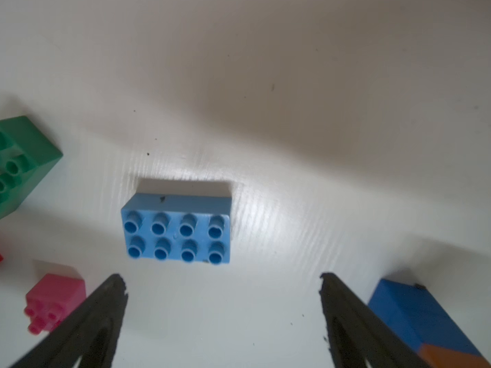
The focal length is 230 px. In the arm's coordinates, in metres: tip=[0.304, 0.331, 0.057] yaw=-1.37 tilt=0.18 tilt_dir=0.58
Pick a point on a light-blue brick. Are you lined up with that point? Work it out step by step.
Light-blue brick: at (176, 233)
Going straight down, the gripper lands at: (222, 236)
Gap right in the picture ≈ -0.027 m
Gap up in the picture ≈ -0.001 m
Picture right, in the arm's axes = (cos(yaw), sin(yaw)) = (cos(-1.37), sin(-1.37)) = (0.199, -0.980)
Picture up, in the arm's axes = (-sin(yaw), cos(yaw)) = (0.980, 0.199)
Move = gap right · picture right + gap up · picture up = -0.027 · (0.199, -0.980) + (-0.001) · (0.980, 0.199) = (-0.006, 0.026) m
Goal = tip + move = (0.304, 0.331) + (-0.006, 0.026) = (0.298, 0.357) m
Length of the move = √((-0.006)² + 0.026²) = 0.027 m
Lined up (within 0.02 m)? 0.027 ≥ 0.02, so no
